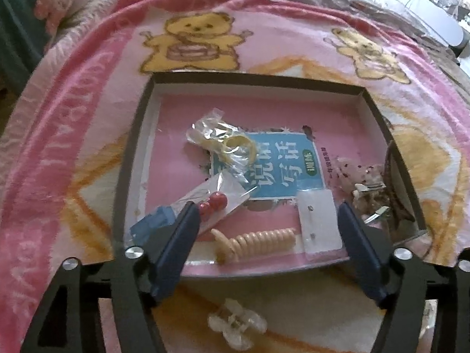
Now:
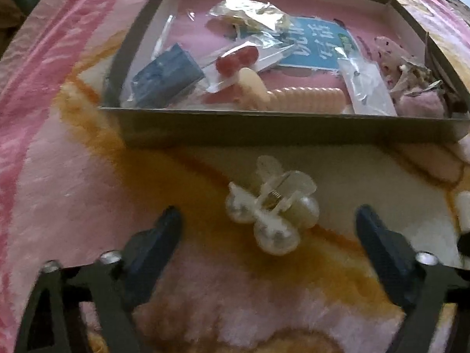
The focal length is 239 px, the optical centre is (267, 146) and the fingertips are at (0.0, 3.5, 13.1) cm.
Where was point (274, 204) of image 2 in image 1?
[237, 326]
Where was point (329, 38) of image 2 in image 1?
[293, 160]
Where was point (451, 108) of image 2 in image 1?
[399, 220]
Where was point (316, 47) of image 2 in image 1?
[280, 173]
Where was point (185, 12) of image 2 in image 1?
[165, 127]
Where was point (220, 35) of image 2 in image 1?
[196, 165]
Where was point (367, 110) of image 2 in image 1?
[315, 248]
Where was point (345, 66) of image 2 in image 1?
[301, 200]
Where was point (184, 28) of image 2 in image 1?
[164, 150]
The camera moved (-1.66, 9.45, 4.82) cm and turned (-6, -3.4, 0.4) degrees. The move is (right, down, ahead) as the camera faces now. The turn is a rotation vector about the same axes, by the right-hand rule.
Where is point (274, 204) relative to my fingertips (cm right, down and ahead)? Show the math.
In image 1: (237, 326)
Lens distortion: too large to triangulate
Estimated depth ≈ 10.7 cm
Right of the camera = (x - centre x) * depth / focal length = (274 - 267) * 10.7 / 239 = 0.3 cm
Down from the camera = (y - centre y) * depth / focal length = (204 - 146) * 10.7 / 239 = 2.6 cm
From the fingertips = (right, down, depth) - fingertips = (0.3, 2.6, 10.7) - (0.0, 3.5, 13.1) = (0.3, -0.9, -2.4) cm
Is that point where the fingertips would close? maybe
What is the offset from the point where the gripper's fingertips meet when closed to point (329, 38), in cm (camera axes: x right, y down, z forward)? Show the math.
In image 1: (293, 160)
Lens distortion: too large to triangulate
Estimated depth ≈ 21.6 cm
Right of the camera ≈ 6.2 cm
Down from the camera ≈ -10.7 cm
From the fingertips = (right, down, depth) - fingertips = (6.2, -10.7, 21.6) - (0.0, 3.5, 13.1) = (6.2, -14.2, 8.5) cm
Is that point where the fingertips would close? no
